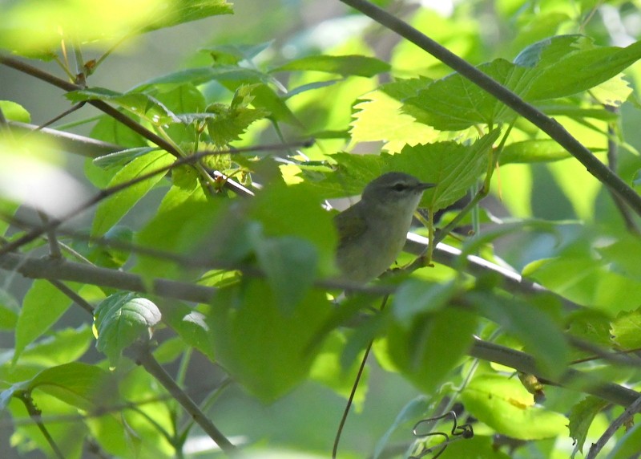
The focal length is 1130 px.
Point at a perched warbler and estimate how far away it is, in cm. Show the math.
Pixel: (377, 225)
Edges: (345, 278), (408, 174)
Span in the image = √((408 - 345)² + (278 - 174)²) = 122 px
Actual span ≈ 7.6 cm
Distance = focal length × actual span / span in the image = 1130 × 7.6 / 122 = 70.4 cm
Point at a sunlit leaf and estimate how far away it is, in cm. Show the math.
Pixel: (338, 65)
Edges: (273, 69), (389, 66)
Span in the image = √((389 - 273)² + (69 - 66)²) = 116 px
Actual span ≈ 6.0 cm
Distance = focal length × actual span / span in the image = 1130 × 6.0 / 116 = 58.4 cm
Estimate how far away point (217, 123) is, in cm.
50.7
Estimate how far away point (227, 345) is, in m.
0.36
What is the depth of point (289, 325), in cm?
36.8
